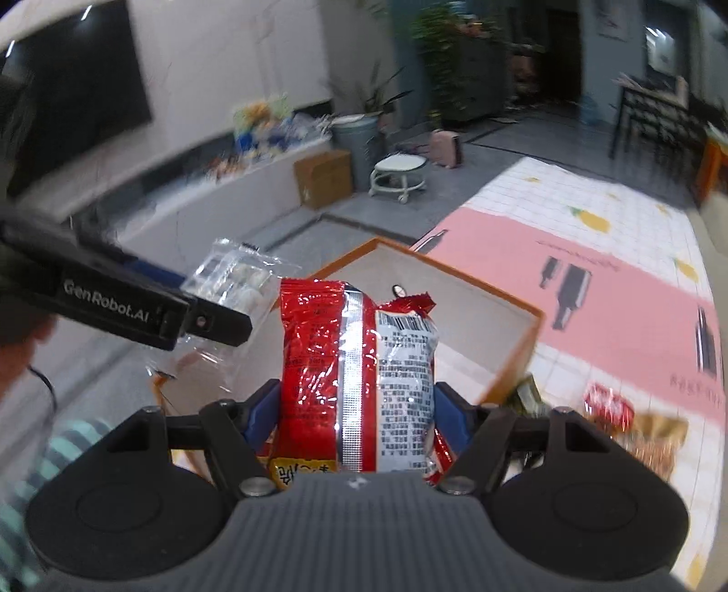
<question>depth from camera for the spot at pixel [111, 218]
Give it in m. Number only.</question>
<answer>1.28</answer>
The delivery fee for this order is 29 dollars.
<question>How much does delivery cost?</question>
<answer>29 dollars</answer>
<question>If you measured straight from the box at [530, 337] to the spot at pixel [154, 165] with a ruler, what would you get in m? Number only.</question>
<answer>1.70</answer>
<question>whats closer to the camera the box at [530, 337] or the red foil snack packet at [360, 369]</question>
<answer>red foil snack packet</answer>
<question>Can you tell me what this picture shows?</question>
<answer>A gripper holds a shiny red packet in front of an open box on a table with a pink and white cover, with another gripper at the left and a room with a stool and plants behind.</answer>
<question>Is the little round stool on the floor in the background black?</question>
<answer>No, it's white.</answer>
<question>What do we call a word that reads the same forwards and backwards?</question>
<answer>It is called a palindrome.</answer>
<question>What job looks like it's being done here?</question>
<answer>Grippers are being used to handle packaged items around an open box on a table.</answer>
